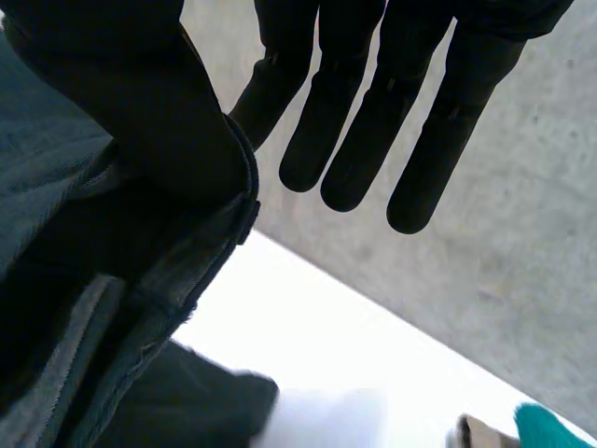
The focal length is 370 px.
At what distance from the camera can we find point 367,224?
2.102ft

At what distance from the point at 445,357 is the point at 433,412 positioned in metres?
0.152

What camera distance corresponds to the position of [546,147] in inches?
19.99

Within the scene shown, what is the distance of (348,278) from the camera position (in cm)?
67.2

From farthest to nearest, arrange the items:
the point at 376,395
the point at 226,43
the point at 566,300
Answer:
the point at 226,43 > the point at 566,300 > the point at 376,395

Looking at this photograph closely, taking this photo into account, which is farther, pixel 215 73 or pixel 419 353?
pixel 215 73

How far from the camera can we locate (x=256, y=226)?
2.443 ft

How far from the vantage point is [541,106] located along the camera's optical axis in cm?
50.4

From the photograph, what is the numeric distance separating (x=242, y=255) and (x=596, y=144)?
53.4 cm

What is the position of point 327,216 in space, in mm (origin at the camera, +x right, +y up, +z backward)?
(59, 9, -672)

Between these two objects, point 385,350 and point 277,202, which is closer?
point 385,350

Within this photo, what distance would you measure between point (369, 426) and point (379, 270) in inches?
11.72

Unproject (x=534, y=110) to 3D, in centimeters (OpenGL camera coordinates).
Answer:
(33.4, 15.4, -50.8)

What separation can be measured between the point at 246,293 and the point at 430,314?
315 mm

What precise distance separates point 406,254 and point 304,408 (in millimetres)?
331

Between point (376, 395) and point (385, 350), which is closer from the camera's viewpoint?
point (376, 395)

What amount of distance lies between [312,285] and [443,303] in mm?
217

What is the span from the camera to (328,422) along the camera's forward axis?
36.8 centimetres

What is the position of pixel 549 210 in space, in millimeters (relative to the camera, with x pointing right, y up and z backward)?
(362, 15, -517)

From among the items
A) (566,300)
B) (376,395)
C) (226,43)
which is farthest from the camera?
(226,43)

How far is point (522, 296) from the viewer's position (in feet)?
1.801

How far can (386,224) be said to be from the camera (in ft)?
2.054

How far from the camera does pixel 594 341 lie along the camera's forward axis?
51.7 centimetres
